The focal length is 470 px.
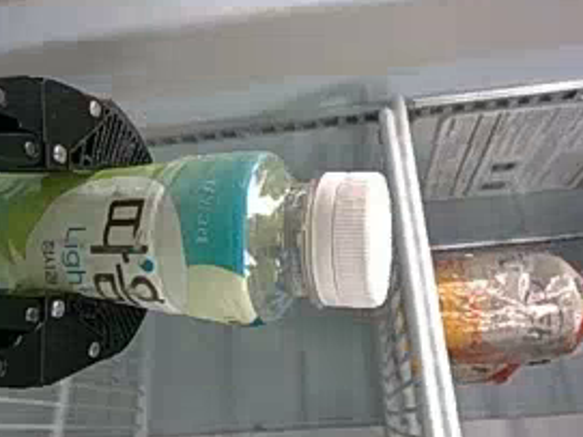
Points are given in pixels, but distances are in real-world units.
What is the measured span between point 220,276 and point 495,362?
220mm

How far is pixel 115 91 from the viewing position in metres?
0.285

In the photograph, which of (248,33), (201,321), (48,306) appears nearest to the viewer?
(48,306)

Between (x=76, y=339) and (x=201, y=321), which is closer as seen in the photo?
(x=76, y=339)

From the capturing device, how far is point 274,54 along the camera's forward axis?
0.262m

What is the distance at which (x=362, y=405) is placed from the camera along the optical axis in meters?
0.529

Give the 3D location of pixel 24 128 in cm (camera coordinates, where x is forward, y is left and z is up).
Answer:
(12.3, 6.9, 2.4)

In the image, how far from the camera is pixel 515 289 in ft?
0.862

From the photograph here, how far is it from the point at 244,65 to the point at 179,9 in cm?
4.4

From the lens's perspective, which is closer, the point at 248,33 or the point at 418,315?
the point at 418,315

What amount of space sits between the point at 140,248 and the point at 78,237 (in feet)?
0.072

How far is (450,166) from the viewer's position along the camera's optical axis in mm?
379

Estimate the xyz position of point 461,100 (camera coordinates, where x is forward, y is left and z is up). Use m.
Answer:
(0.298, -0.109, 0.076)

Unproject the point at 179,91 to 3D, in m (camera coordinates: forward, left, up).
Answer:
(0.286, 0.068, 0.077)

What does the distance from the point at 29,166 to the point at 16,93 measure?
1.9cm

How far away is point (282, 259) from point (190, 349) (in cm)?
49.0

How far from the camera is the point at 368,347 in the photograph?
55.5 cm

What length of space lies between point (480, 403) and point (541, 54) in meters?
0.392

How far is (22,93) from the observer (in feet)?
0.396

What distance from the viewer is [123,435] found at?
506 millimetres

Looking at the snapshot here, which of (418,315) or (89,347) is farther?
(418,315)

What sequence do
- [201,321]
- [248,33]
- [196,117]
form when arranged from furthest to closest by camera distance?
1. [201,321]
2. [196,117]
3. [248,33]

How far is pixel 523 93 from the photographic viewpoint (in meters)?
0.295
